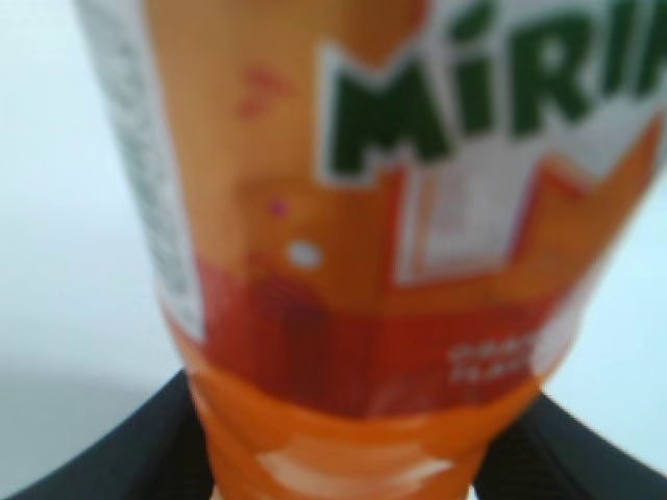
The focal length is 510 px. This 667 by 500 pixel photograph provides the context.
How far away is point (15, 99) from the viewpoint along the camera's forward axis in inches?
11.40

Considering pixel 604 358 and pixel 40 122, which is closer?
pixel 604 358

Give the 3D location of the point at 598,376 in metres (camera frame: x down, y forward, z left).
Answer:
(0.048, 0.171, -0.088)

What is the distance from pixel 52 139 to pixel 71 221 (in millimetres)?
69

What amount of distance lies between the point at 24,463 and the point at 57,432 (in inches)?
0.42

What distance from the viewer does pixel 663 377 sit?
17.2 cm

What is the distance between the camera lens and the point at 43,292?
190mm

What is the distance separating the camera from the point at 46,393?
160 mm

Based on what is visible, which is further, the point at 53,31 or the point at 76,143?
the point at 53,31

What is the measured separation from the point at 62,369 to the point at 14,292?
44 mm

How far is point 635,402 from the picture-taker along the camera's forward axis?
165 millimetres

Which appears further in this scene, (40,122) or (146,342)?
(40,122)

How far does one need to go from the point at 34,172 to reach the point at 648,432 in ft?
0.874

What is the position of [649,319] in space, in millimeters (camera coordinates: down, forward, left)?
(31, 189, -115)

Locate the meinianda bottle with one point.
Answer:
(395, 241)

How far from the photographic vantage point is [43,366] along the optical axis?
0.167m

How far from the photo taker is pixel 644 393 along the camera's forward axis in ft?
0.550

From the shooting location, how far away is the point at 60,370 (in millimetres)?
166
